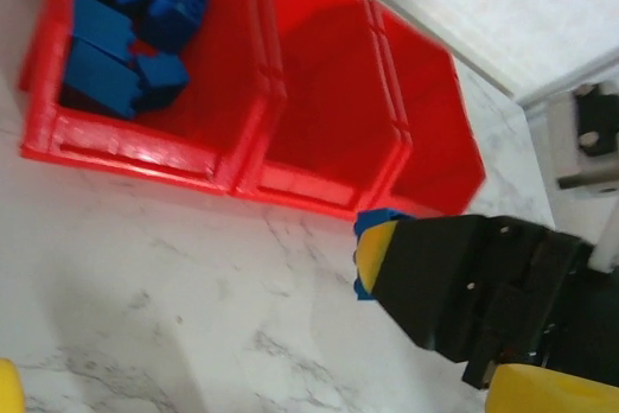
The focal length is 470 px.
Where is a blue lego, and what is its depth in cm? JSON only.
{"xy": [176, 12], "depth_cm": 29.4}
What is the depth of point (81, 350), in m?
0.235
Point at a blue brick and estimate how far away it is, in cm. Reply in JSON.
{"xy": [94, 74], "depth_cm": 25.0}
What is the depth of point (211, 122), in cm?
29.3
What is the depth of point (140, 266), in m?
0.269
